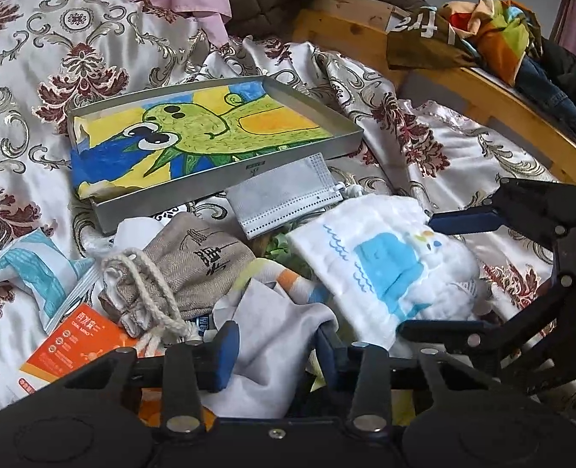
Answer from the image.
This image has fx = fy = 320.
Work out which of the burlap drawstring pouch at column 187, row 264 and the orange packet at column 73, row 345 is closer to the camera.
the orange packet
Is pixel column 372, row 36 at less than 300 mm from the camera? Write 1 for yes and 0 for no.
0
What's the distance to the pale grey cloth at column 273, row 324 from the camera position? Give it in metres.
It's 0.156 m away.
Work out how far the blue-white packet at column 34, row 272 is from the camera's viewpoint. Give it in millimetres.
It's about 170 mm away.
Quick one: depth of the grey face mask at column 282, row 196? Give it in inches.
It's roughly 10.0 in from the lens.
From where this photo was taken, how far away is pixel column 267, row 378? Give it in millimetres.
I'd say 128 mm.
